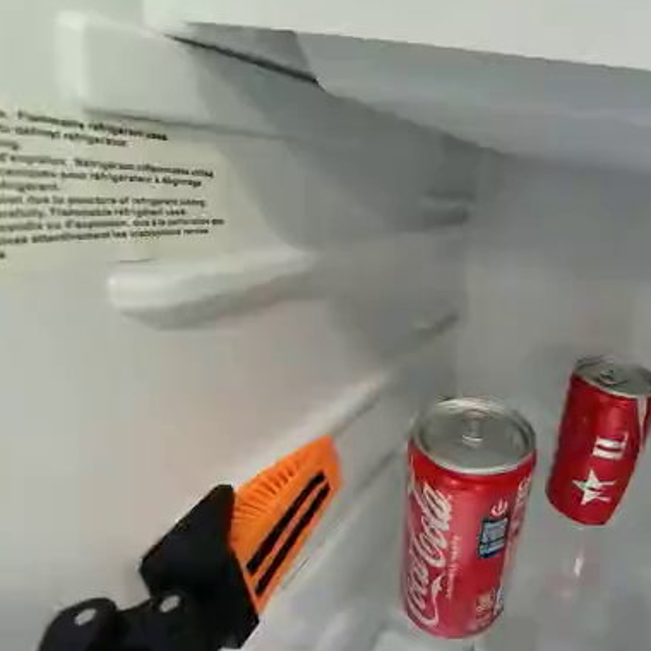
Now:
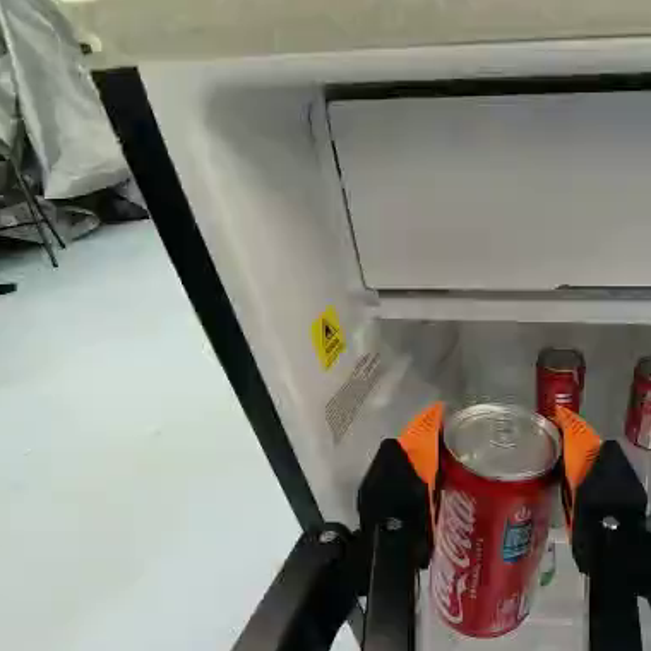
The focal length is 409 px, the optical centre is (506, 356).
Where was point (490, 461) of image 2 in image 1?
moved
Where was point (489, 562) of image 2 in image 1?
moved
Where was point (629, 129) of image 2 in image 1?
out of view
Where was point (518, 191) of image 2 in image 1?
out of view
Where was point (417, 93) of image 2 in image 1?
out of view
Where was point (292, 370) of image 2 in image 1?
out of view
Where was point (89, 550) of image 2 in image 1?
out of view
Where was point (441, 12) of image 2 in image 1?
out of view
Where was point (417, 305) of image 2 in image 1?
out of view
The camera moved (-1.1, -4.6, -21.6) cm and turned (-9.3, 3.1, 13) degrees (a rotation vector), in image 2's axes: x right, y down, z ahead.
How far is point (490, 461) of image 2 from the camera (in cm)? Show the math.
Same point in image 1: it moved, so can't triangulate
Depth by eye ~ 13.4 cm
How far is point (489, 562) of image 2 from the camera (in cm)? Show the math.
Same point in image 1: it moved, so can't triangulate
Depth by eye ~ 14.3 cm
